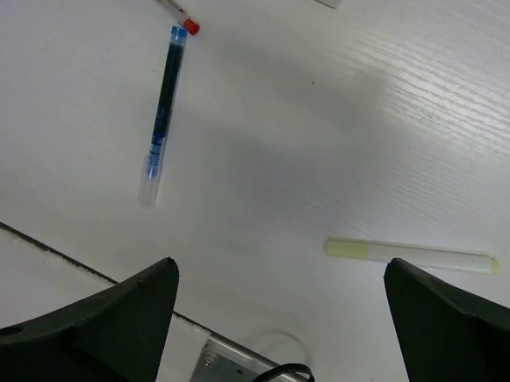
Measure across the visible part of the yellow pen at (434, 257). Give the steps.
Actual span ~ 12.7 cm
Edge pixels: (324, 245), (500, 265)
Span in the image = sqrt((500 - 324)**2 + (265 - 245)**2) = 177 px
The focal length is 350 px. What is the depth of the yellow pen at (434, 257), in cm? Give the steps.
Distance from the camera = focal length * actual span / span in the image = 350 * 12.7 / 177 = 25.1 cm
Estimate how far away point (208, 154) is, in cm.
26.5
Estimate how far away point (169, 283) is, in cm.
13.8
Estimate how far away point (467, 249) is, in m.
0.249
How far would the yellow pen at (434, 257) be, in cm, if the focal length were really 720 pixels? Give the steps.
Distance from the camera = focal length * actual span / span in the image = 720 * 12.7 / 177 = 51.7 cm
